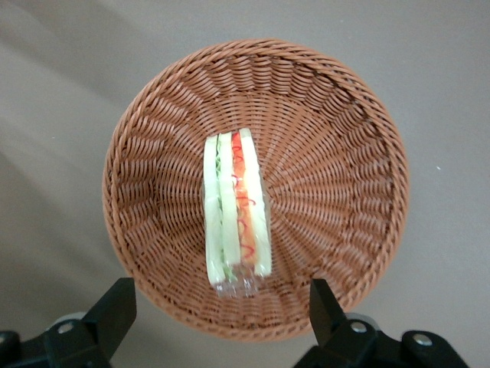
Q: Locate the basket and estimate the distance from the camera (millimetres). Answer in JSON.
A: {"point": [337, 138], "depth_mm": 318}
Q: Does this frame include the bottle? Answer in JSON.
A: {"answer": false}
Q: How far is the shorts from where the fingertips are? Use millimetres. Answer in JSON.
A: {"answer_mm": null}
